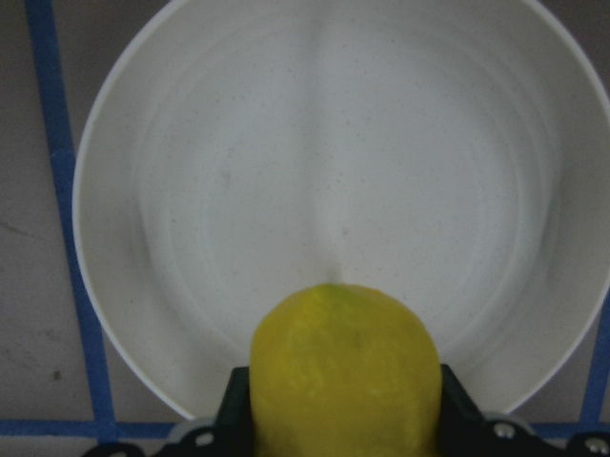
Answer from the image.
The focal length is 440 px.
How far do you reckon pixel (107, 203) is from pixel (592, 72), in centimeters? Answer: about 17.6 cm
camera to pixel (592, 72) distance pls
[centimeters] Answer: about 14.5 cm
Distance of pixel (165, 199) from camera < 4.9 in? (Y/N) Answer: N
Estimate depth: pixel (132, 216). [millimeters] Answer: about 173 mm
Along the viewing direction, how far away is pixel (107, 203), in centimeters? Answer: about 16.4 cm
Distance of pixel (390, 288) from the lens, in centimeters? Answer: about 18.9 cm
